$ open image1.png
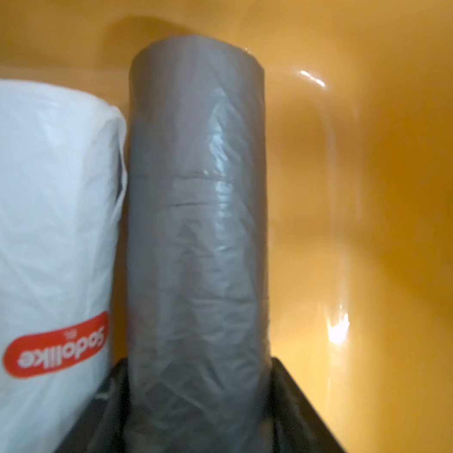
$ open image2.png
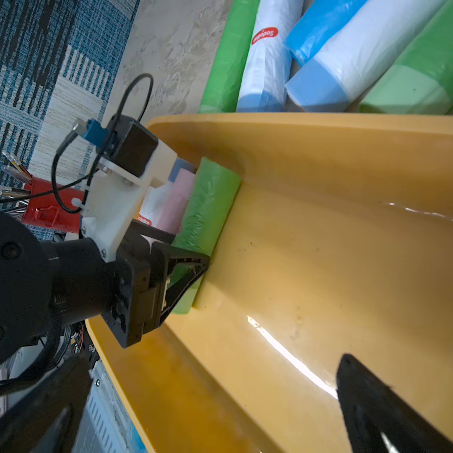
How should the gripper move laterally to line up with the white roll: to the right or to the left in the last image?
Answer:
Right.
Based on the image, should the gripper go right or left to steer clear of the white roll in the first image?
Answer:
Right.
